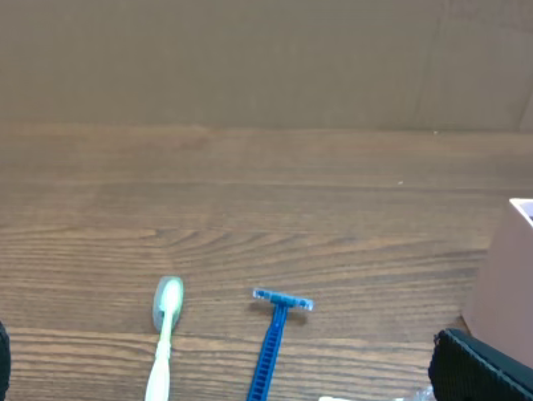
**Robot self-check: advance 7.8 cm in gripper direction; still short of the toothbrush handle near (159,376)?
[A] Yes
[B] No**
[A] Yes

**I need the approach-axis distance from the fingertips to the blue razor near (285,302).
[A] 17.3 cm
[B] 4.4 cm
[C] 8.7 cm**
[A] 17.3 cm

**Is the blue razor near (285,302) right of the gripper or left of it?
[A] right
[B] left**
[A] right

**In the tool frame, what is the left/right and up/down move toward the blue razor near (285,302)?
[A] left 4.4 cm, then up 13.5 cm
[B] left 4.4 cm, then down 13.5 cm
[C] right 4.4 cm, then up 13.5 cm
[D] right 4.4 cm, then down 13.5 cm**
[D] right 4.4 cm, then down 13.5 cm

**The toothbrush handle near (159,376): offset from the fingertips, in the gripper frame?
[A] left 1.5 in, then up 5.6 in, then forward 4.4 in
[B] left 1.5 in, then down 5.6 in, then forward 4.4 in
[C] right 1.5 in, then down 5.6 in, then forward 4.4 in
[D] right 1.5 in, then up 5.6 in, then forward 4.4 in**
[B] left 1.5 in, then down 5.6 in, then forward 4.4 in

